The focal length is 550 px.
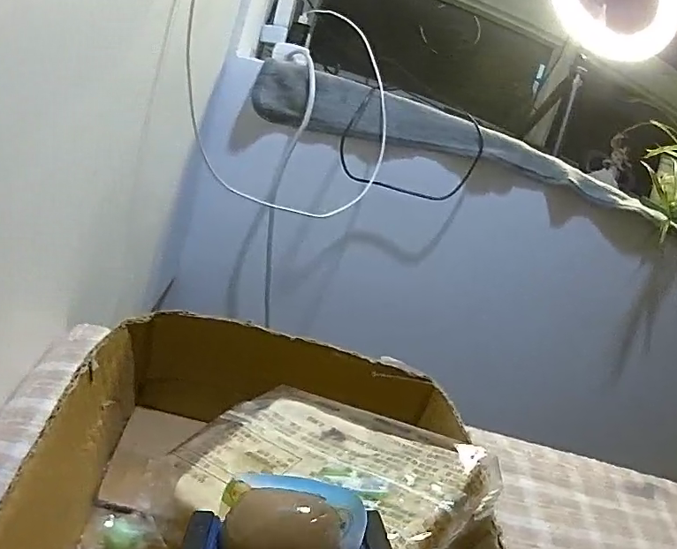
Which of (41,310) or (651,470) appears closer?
(41,310)

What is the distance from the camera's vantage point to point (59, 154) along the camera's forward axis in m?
0.27

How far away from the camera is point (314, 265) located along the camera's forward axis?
2.443 feet

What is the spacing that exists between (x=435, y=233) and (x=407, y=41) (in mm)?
838

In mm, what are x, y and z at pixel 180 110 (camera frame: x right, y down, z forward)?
(-149, -167, 508)

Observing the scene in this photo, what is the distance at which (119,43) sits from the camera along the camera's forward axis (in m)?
0.30

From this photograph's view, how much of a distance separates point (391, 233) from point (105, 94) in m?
0.47

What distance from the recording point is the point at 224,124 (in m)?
0.67

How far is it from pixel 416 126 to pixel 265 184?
0.680ft

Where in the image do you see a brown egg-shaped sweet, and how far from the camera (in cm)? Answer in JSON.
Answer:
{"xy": [284, 542], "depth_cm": 9.5}

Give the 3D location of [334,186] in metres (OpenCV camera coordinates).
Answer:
(-0.004, -0.115, 0.704)

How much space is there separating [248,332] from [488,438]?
20.0 centimetres

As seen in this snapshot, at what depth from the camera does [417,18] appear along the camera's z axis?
4.324 ft

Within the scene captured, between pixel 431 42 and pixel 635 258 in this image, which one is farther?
pixel 431 42

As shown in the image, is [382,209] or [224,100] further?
[382,209]

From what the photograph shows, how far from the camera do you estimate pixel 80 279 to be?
35.5cm

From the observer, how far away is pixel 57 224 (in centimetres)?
29.2

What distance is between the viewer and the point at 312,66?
2.140ft
